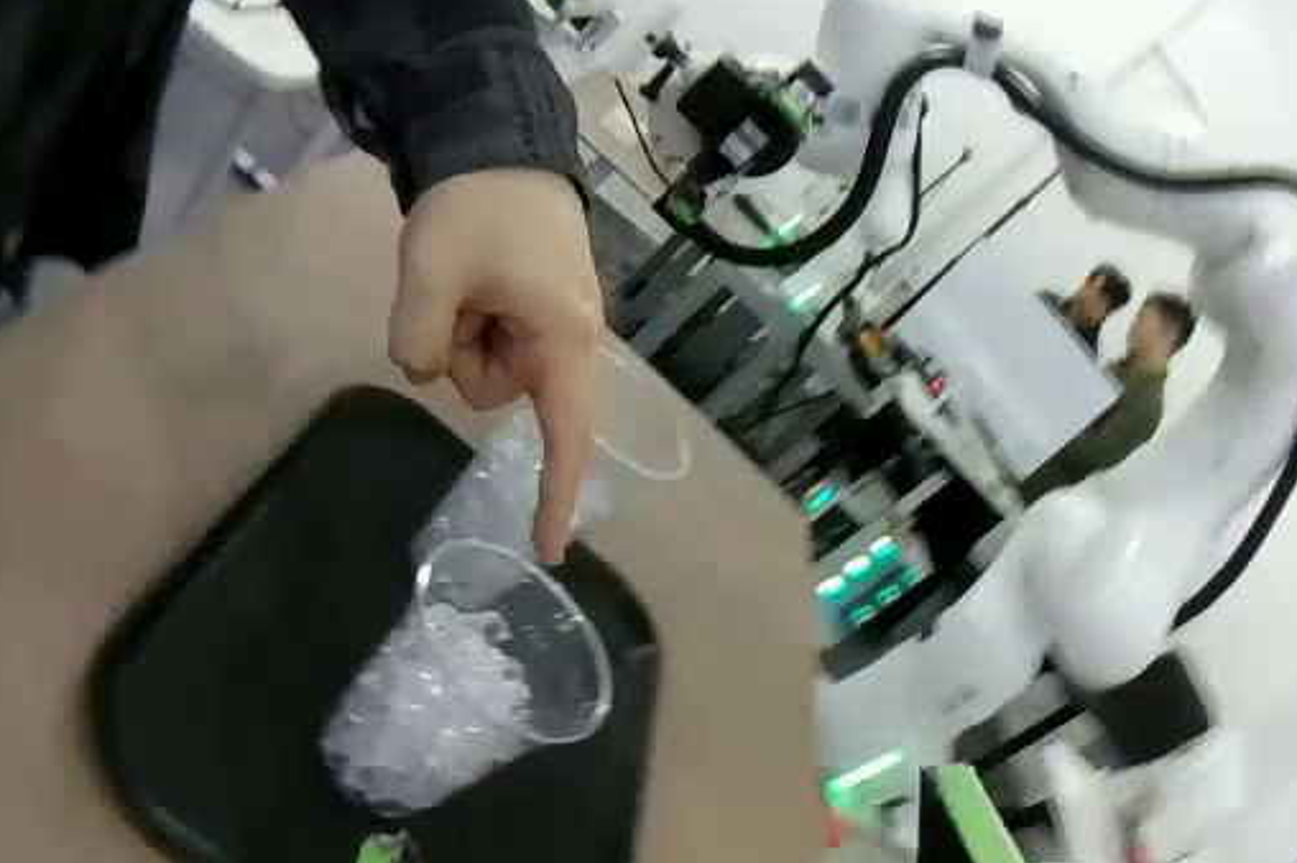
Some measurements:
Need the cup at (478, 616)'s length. 12 cm.
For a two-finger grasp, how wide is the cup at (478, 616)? 7 cm.
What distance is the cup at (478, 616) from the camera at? 39 cm.
